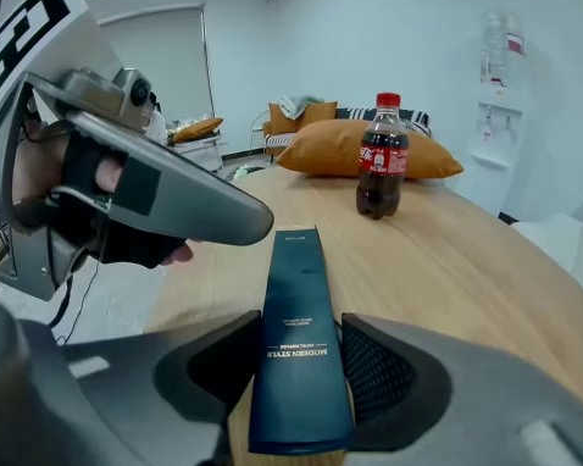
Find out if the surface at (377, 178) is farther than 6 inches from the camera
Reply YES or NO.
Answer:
YES
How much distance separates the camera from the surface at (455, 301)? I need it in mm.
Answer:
123 millimetres
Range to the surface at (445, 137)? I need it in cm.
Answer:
98.9 centimetres
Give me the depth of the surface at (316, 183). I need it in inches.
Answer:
14.5 inches
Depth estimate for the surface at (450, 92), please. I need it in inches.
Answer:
31.6 inches
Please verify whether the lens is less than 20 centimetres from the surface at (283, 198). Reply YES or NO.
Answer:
NO
